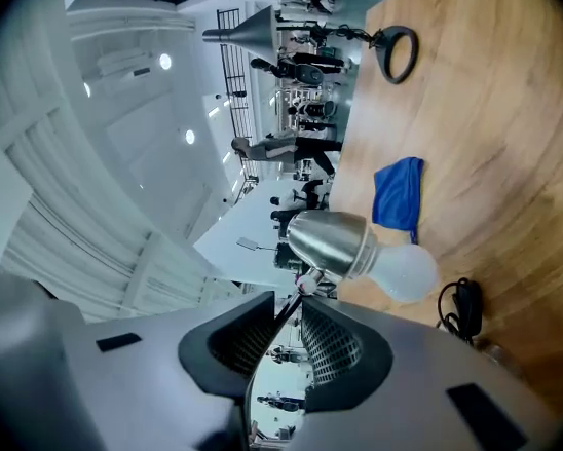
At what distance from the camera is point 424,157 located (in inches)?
7.62

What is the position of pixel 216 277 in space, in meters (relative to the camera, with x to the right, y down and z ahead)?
(-1.410, 1.126, 3.162)

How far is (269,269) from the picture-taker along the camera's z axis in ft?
10.704

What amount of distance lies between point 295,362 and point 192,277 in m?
3.790

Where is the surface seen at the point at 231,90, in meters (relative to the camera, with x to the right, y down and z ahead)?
(-1.726, -4.469, 4.134)

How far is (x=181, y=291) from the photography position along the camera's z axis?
247.3 centimetres

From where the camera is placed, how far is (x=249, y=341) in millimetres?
76

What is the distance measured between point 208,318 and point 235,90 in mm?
6268

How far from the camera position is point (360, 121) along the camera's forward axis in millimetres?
469

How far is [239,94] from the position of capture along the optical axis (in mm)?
4238

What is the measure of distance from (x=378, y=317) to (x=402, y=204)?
273 millimetres

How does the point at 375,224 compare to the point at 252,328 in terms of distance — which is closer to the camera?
the point at 252,328

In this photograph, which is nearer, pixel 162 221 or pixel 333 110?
pixel 162 221

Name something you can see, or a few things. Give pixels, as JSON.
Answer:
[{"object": "white bulb", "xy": [406, 270]}]

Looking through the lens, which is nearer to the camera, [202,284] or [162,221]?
[162,221]

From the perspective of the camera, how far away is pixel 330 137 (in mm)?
2775

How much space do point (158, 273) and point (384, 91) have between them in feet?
9.529

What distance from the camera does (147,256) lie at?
5.461 ft
